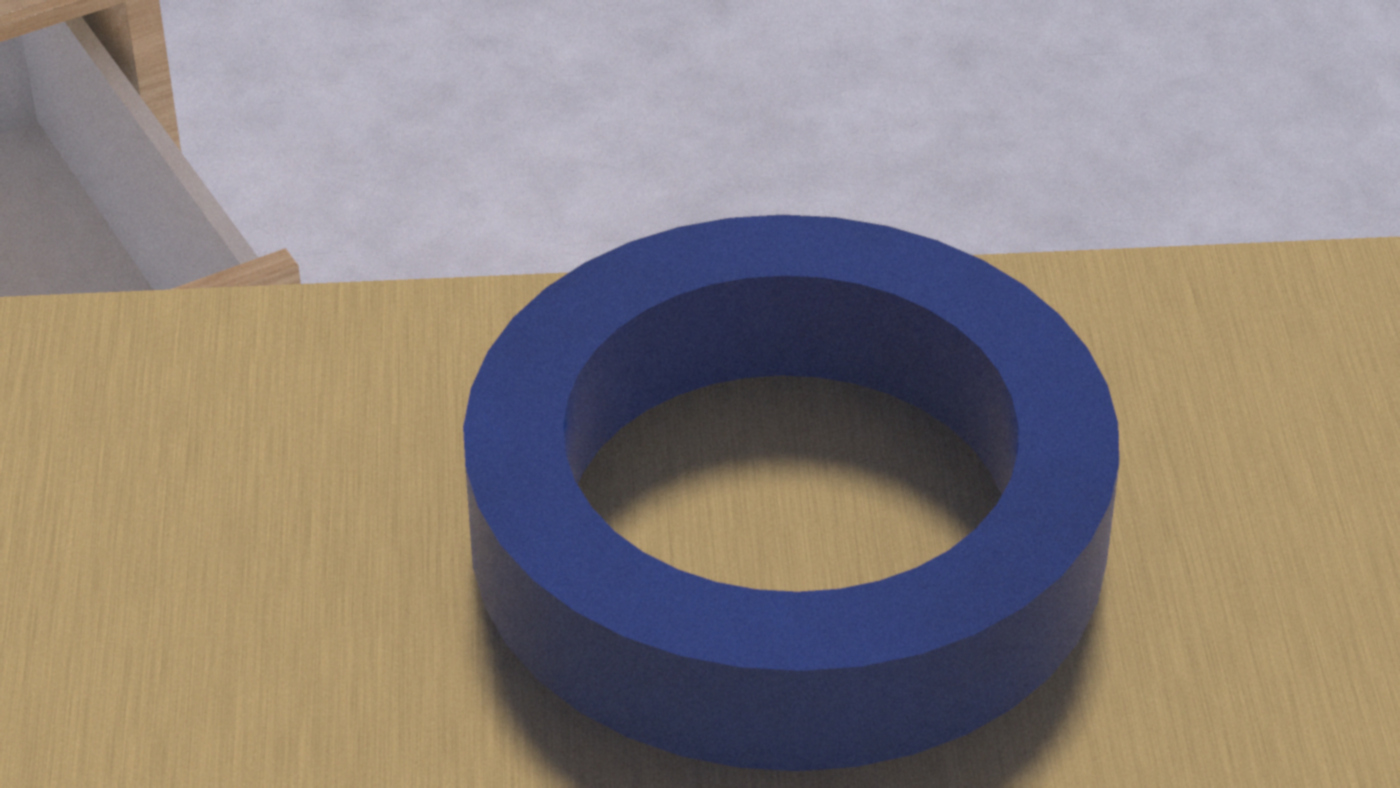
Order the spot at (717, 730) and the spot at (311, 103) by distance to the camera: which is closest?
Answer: The spot at (717, 730).
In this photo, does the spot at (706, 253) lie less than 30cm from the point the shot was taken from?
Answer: No.
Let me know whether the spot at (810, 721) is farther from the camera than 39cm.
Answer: Yes.
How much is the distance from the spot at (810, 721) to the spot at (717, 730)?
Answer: About 1.5cm.
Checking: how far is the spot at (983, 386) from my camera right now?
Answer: About 54.1cm.
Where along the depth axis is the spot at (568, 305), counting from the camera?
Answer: About 54.5cm.
